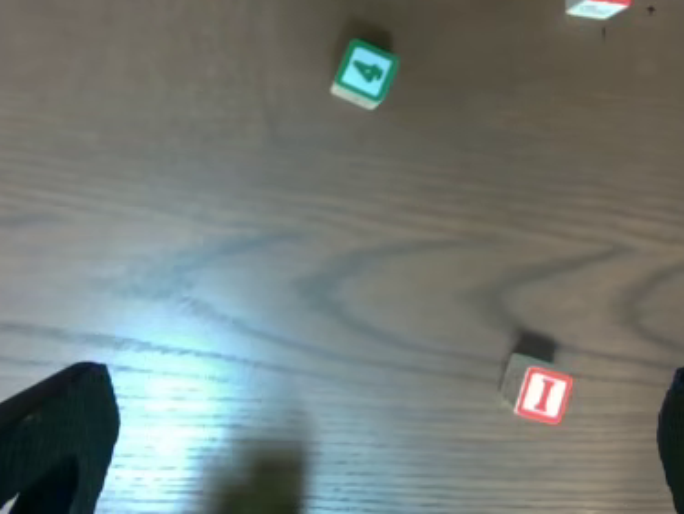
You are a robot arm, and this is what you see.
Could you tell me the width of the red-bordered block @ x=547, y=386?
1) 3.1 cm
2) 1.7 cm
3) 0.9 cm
1)
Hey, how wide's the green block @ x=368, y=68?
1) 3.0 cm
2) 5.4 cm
1)
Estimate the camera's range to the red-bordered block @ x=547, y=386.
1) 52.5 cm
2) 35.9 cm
2)
